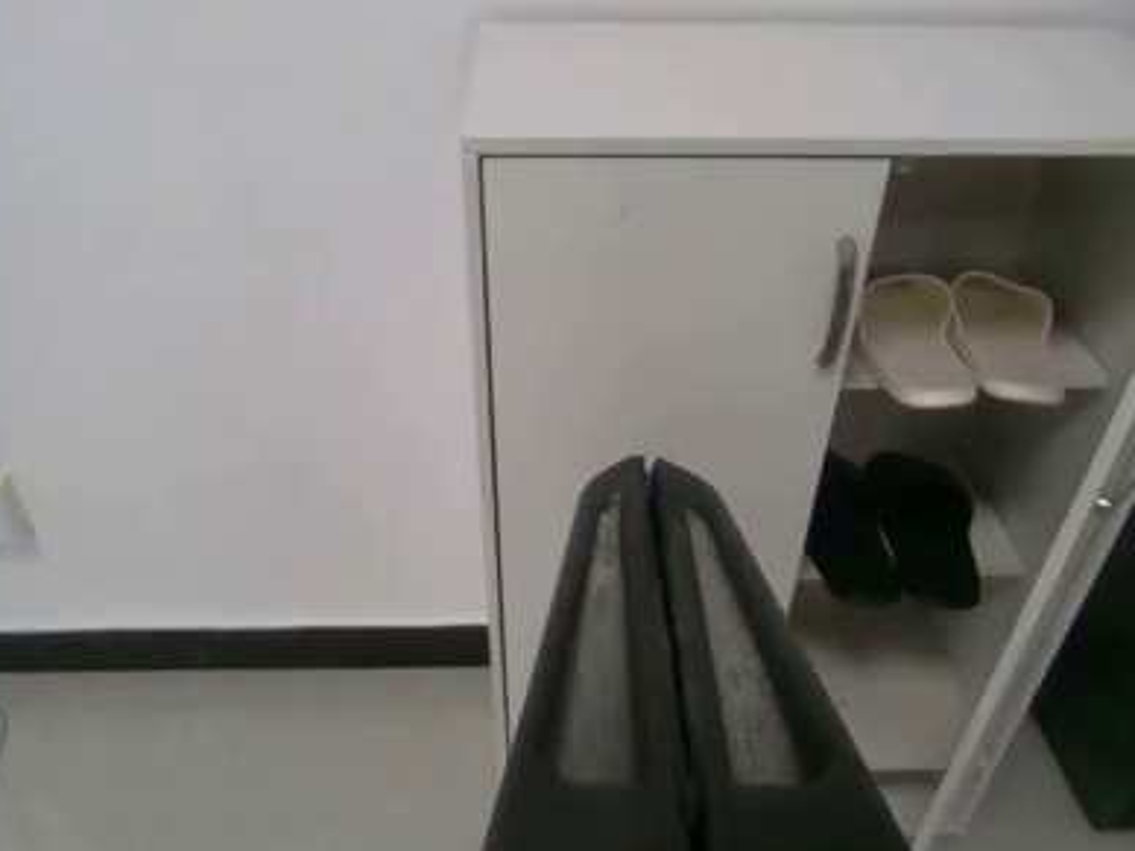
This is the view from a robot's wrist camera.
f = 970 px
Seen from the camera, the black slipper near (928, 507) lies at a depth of 97.2 cm.
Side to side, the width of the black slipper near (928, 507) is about 8.9 cm.
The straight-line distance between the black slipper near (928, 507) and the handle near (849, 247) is 42.4 cm.
